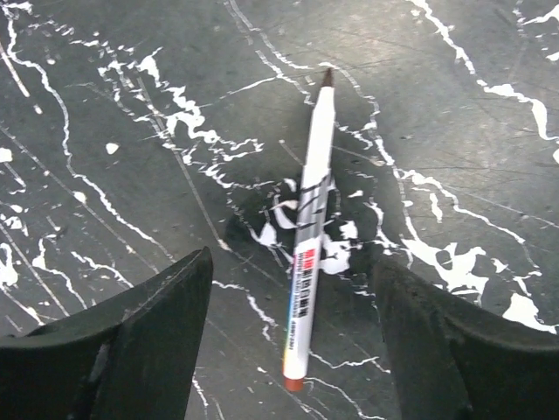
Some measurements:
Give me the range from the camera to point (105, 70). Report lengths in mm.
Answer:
Close to 150 millimetres.
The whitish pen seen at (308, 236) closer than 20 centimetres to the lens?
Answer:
yes
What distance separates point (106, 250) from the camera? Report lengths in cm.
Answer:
Around 17.0 centimetres.
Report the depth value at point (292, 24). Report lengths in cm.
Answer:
13.8 centimetres from the camera.
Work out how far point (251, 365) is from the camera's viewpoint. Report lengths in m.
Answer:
0.176 metres, roughly.
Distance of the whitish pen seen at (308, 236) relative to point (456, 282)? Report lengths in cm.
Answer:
Somewhere around 6.6 centimetres.
